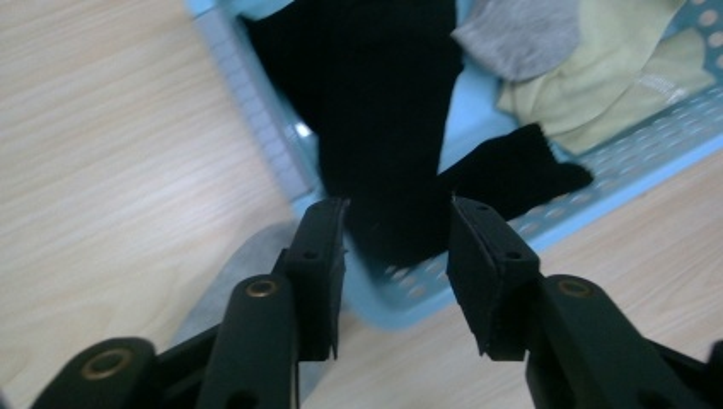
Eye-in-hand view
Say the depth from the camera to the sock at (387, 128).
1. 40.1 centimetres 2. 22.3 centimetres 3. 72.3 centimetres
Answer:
2. 22.3 centimetres
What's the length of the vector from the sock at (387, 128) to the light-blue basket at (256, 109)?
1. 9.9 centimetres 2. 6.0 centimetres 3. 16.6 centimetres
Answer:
1. 9.9 centimetres
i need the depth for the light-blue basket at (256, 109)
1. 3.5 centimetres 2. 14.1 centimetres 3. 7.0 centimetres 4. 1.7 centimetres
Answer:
2. 14.1 centimetres
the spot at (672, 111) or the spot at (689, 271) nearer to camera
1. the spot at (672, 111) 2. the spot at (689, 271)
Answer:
1. the spot at (672, 111)
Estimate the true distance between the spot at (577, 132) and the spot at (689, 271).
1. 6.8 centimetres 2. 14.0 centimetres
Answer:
2. 14.0 centimetres
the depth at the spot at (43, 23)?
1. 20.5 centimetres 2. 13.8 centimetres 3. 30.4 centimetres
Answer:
1. 20.5 centimetres
